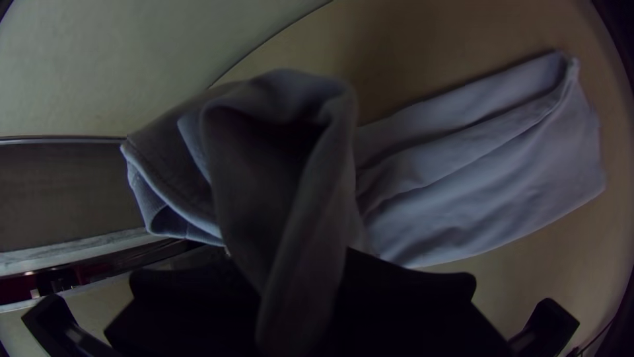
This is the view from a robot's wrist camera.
Please give distance of the table at (409, 52) from the spot at pixel (432, 53). (in cm)
I'd say 2.9 centimetres.
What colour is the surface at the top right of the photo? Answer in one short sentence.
The surface is tan.
How far from the camera would you say the spot at pixel (183, 73) is? (in cm)
Maybe 33.0 centimetres.
The table at (409, 52) is how far from the camera? (in cm)
The camera is 22.8 centimetres from the table at (409, 52).
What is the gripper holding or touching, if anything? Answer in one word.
Cloth
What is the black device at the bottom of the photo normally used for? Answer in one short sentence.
It is used for gripping and picking up objects.
how far away is the spot at pixel (393, 203) from the camera in this shot
(in cm)
About 23.0 centimetres from the camera.
